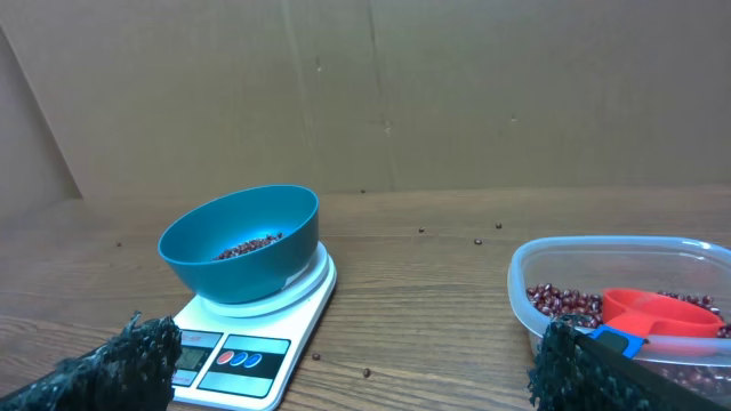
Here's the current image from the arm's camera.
1. Tell me the distance from the camera to the bowl at (265, 210).
(A) 85.4cm (B) 46.9cm (C) 25.8cm
(B)
2. How much farther forward along the approach axis is the scale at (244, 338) than the fingertips?
(A) 18.9cm (B) 9.2cm (C) 4.5cm (D) 38.7cm
(A)
3. Test item: indicate whether the bowl at (265, 210) is located left or right of the gripper.
(A) right (B) left
(B)
4. distance left right from fingers to the scale?
(A) left: 11.1cm (B) right: 11.1cm
(A)
5. How far is the red scoop laterally from where the fingertips are?
(A) left: 17.2cm (B) right: 17.2cm
(B)
